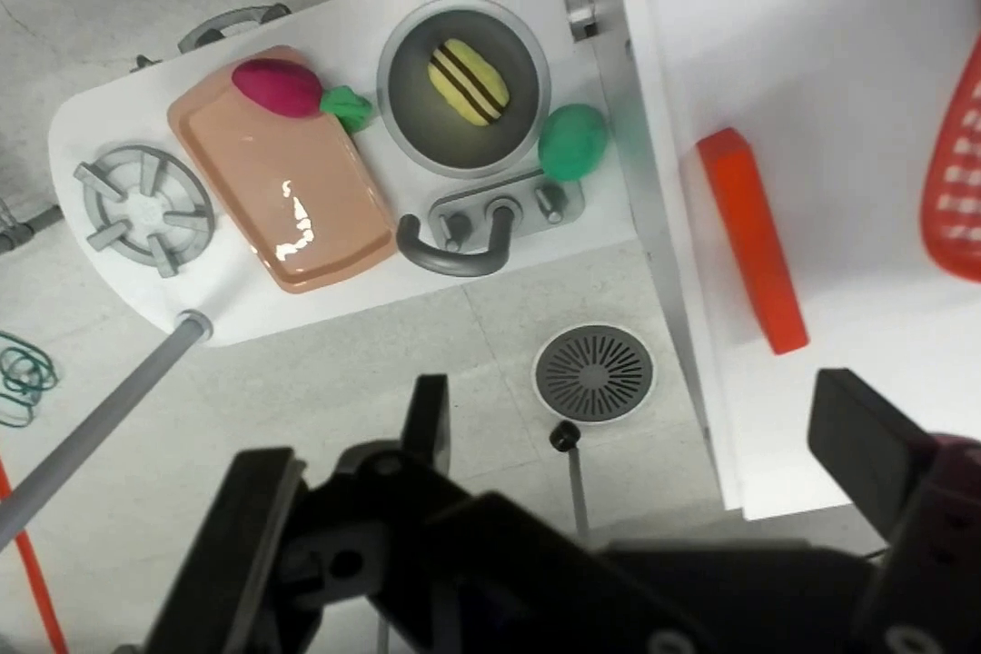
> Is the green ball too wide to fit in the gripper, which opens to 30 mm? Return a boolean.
true
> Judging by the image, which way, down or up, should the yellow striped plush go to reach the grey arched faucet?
down
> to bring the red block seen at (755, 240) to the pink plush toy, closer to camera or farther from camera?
farther
